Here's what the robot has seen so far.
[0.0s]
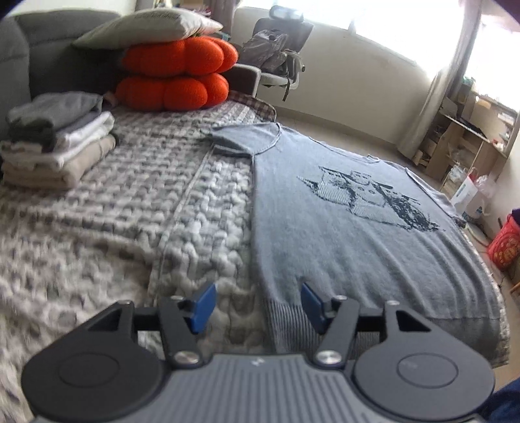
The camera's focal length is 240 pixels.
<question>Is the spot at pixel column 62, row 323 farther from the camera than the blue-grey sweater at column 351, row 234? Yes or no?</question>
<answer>No</answer>
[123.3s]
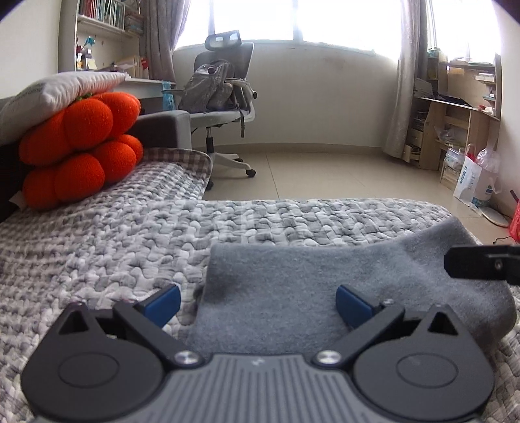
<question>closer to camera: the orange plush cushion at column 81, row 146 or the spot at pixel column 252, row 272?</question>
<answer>spot at pixel column 252, row 272</answer>
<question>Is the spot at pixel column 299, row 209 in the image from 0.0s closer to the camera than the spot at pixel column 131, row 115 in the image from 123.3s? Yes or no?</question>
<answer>Yes</answer>
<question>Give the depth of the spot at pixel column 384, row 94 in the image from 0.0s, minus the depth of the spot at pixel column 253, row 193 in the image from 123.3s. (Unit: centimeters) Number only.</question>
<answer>62.9</answer>
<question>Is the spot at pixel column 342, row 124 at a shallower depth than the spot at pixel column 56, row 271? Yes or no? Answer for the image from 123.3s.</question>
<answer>No</answer>
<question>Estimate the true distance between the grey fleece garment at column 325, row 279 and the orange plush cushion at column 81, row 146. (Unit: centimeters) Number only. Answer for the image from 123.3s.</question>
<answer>56.2</answer>
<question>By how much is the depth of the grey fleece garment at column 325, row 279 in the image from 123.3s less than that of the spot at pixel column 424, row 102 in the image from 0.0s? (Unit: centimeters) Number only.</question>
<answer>171.1</answer>
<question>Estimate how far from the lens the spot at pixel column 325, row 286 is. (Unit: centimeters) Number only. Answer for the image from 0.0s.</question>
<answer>23.4</answer>
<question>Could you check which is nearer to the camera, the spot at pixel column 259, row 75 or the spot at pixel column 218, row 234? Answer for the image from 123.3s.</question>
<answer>spot at pixel column 218, row 234</answer>
